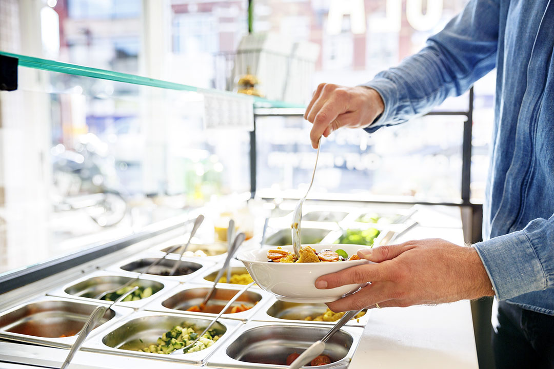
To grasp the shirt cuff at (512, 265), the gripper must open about 76 mm.
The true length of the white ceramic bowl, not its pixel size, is 141 mm.
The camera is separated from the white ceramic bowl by 855 mm.
